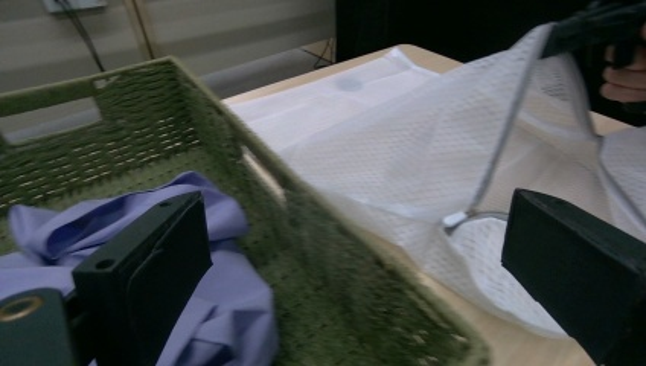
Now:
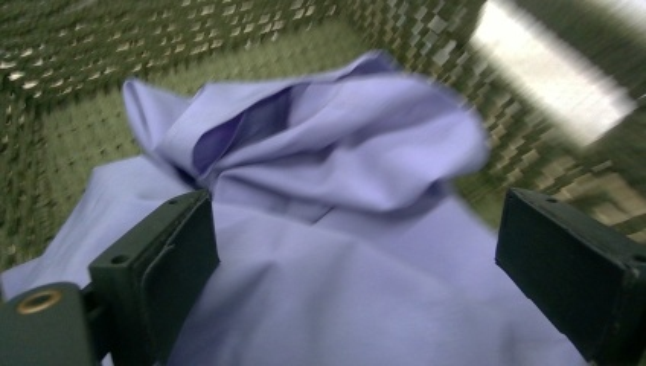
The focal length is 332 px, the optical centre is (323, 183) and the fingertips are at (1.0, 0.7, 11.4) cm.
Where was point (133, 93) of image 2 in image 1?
[17, 213]
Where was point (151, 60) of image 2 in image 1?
[51, 189]
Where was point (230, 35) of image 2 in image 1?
[116, 165]
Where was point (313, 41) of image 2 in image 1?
[179, 163]
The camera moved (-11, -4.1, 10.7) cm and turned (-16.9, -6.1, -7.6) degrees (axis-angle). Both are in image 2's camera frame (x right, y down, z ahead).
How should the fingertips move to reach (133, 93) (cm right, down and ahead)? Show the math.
In image 1: (17, 213)
Lens distortion: small
Without the rotation = (17, 213) rotated by (16.9, 6.1, 7.6) degrees = (73, 79)
Disparity in x = 73 − 133 = -60 px
Pixels from centre = 73 − 323 = -250 px
Depth = (focal length × move right − pixels from centre × move ahead) ÷ disparity = (332 × (-11) − (-250) × 10.7) ÷ (-60) = (-3652 − (-2675)) ÷ (-60) = -977 ÷ (-60) = 16.3 cm
Right of the camera = (x − centre x) × depth ÷ focal length = (133 − 323) × 16.3 ÷ 332 = -9.3 cm
Down from the camera = (y − centre y) × depth ÷ focal length = (93 − 183) × 16.3 ÷ 332 = -4.4 cm
Offset = (right, down, depth) − fingertips = (-9.3, -4.4, 16.3) − (1.0, 0.7, 11.4) = (-10.3, -5.1, 4.9) cm
Is that point where the fingertips would close? no
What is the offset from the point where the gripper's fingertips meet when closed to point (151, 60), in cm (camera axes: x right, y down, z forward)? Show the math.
In image 1: (51, 189)
Lens distortion: small
Without the rotation = (51, 189) rotated by (16.9, 6.1, 7.6) degrees = (101, 59)
Disparity in x = 101 − 151 = -50 px
Pixels from centre = 101 − 323 = -222 px
Depth = (focal length × move right − pixels from centre × move ahead) ÷ disparity = (332 × (-11) − (-222) × 10.7) ÷ (-50) = (-3652 − (-2375.4)) ÷ (-50) = -1276.6 ÷ (-50) = 25.5 cm
Right of the camera ≈ -13.4 cm
Down from the camera ≈ -9.5 cm
Offset = (right, down, depth) − fingertips = (-13.4, -9.5, 25.5) − (1.0, 0.7, 11.4) = (-14.4, -10.2, 14.1) cm
Is that point where the fingertips would close? no
